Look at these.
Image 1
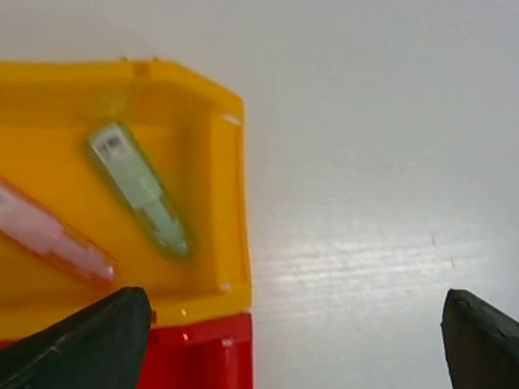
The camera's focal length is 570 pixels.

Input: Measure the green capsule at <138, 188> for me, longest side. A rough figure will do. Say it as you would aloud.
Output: eight centimetres
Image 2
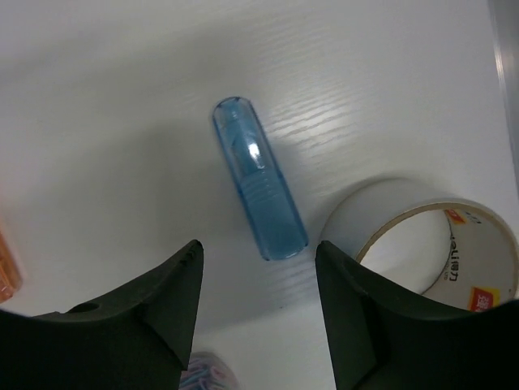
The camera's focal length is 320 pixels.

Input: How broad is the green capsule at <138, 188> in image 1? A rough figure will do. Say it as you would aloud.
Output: two centimetres
